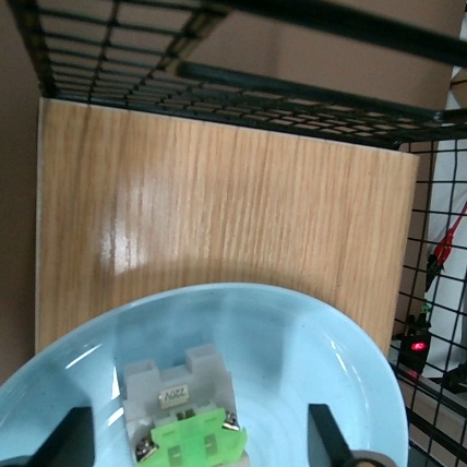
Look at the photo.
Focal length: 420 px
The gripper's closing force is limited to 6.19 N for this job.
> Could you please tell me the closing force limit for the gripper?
6.19 N
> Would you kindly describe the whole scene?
A light blue dish holds a grey and bright green plastic part with metal screws, and dark gripper fingers reach in from the bottom edge. Behind it is a wood-grain board with black wire mesh above and to the right. Beyond the mesh, a glowing red light and a red clip or lead can be seen.
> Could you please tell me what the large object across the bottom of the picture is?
It is a round, light blue plate or shallow bowl.
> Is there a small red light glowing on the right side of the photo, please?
Yes, there is.
> Relative to the gripper's current aim, how far over and up or down is the tray seen at 204,212? Give it in inches.
right: 0.0 inches and up: 3.2 inches
